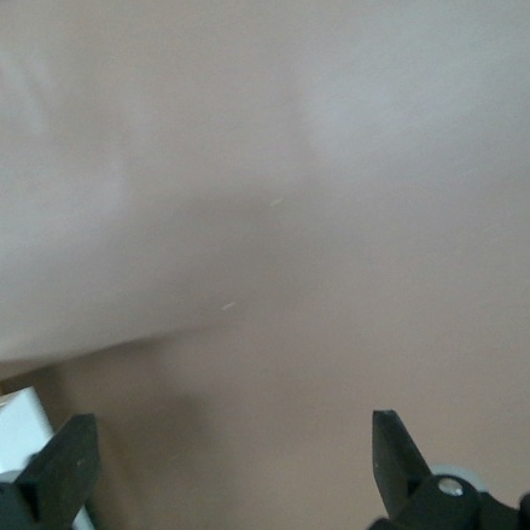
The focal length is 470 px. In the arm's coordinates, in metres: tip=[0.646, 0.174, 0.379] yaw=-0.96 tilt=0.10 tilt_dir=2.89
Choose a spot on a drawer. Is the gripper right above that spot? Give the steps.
Drawer: pixel (4, 435)
Going straight down, the gripper lands at: (279, 239)
Error right in the picture ≈ -0.245 m
Error up in the picture ≈ -0.152 m
Picture right, in the arm's axes = (cos(yaw), sin(yaw)) = (cos(-0.96), sin(-0.96)) = (0.574, -0.819)
Picture up, in the arm's axes = (-sin(yaw), cos(yaw)) = (0.819, 0.574)
Move = error right · picture right + error up · picture up = -0.245 · (0.574, -0.819) + (-0.152) · (0.819, 0.574) = (-0.265, 0.113) m
Goal = tip + move = (0.646, 0.174) + (-0.265, 0.113) = (0.381, 0.287) m
Length of the move = √((-0.265)² + 0.113²) = 0.288 m
Lined up (within 0.02 m)? 0.288 ≥ 0.02, so no
